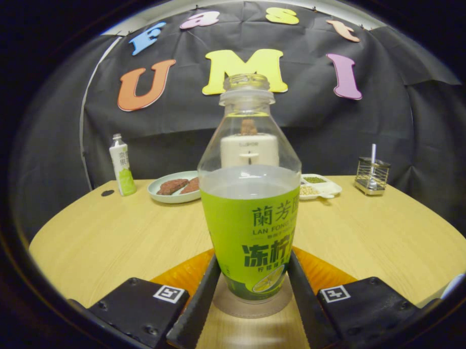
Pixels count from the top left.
[request] Suppose the straw slid a tiny bit right within the picture. Would its on-screen distance from the small white-and-green bottle seen at (122, 165) grow?
[A] no
[B] yes
[reply] B
[request] Which edge should a side-to-side scan start from, left or right, if the small white-and-green bottle seen at (122, 165) is meant to come after the straw?
[A] right
[B] left
[reply] A
